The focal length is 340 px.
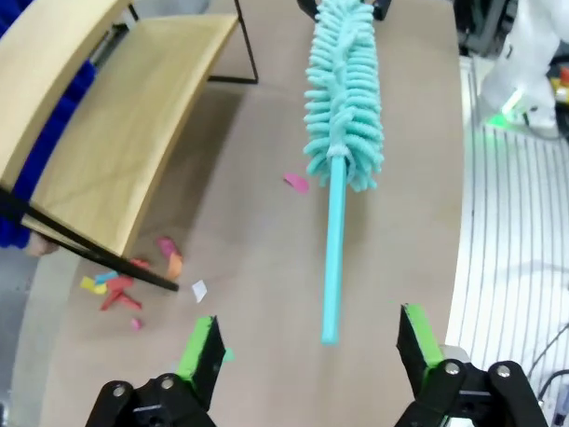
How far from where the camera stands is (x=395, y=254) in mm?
469

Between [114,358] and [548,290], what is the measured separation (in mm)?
816

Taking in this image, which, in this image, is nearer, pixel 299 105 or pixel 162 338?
pixel 162 338

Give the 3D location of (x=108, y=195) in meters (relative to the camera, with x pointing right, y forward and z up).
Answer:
(-0.211, 0.369, 0.022)

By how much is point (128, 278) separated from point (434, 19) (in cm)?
84.6

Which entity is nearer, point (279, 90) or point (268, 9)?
point (279, 90)

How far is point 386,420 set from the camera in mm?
382

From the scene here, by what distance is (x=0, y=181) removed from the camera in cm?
17.2

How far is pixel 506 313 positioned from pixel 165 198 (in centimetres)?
66.4

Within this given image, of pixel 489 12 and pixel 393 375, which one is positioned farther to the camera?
pixel 489 12

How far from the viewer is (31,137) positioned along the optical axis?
192 mm

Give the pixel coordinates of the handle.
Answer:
(334, 260)

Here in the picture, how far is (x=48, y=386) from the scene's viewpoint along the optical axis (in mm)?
433

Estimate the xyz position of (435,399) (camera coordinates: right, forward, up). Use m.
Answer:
(0.045, 0.082, -0.055)

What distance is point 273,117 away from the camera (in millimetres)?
581

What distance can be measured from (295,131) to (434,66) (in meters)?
0.329

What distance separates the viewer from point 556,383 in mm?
448

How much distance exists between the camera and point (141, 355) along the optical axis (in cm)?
44.8
